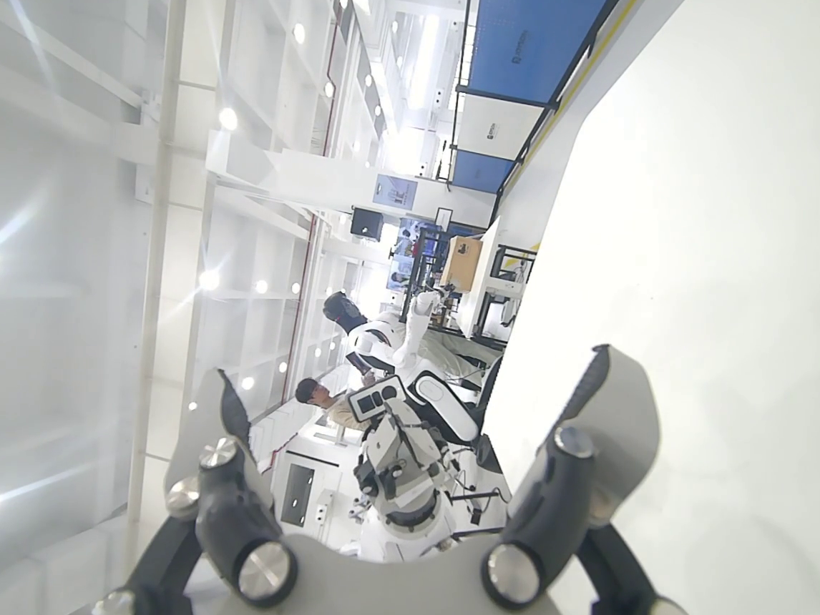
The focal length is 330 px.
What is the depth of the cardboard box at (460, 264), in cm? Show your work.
Actual size ≈ 26.8 cm
Edges: (455, 288), (468, 237)
Apparent size = √((468 - 455)² + (288 - 237)²) = 53 px
Distance from the camera = focal length × actual size / apparent size = 330 × 26.8 / 53 = 166.9 cm
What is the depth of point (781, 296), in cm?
16.2
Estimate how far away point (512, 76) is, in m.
2.857
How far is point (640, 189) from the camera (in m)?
0.315
